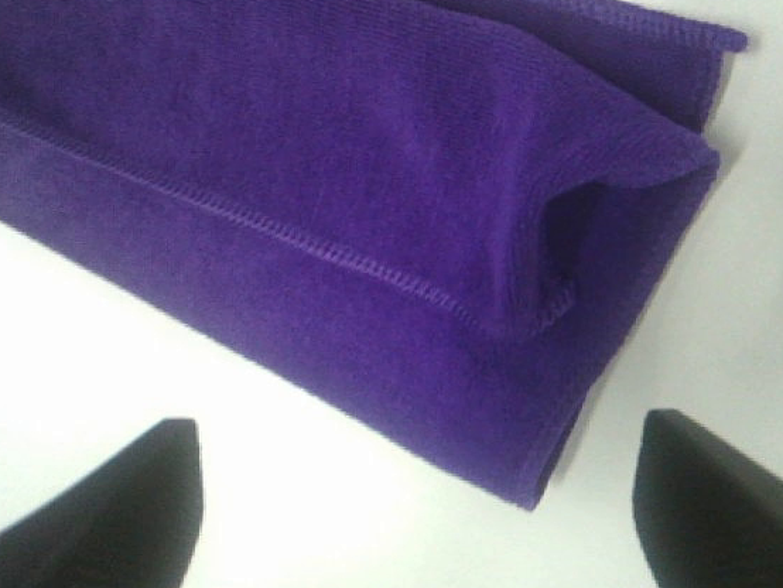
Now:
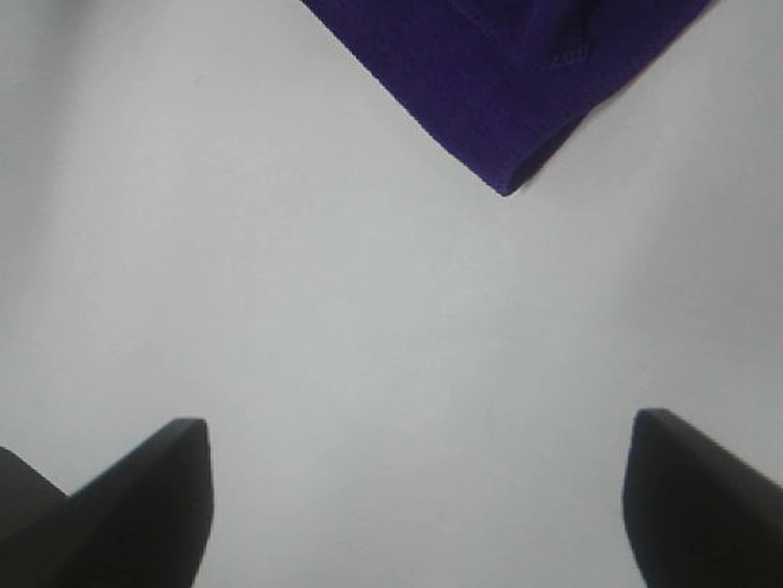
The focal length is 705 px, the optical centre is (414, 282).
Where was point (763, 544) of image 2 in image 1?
on the gripper
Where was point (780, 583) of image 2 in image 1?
on the gripper
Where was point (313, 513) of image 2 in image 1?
out of view
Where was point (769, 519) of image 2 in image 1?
on the gripper
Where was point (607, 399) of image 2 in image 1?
out of view
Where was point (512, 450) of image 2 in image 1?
out of view
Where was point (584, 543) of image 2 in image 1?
out of view
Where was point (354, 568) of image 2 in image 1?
out of view
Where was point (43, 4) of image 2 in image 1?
out of view
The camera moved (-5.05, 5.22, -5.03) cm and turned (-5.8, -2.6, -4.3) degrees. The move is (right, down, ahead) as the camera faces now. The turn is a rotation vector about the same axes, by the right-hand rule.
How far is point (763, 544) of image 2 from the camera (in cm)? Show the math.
In image 1: it moves with the camera, so can't triangulate
Depth by eye ≈ 8.0 cm
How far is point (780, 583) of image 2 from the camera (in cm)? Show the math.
In image 1: it moves with the camera, so can't triangulate
Depth by eye ≈ 7.6 cm
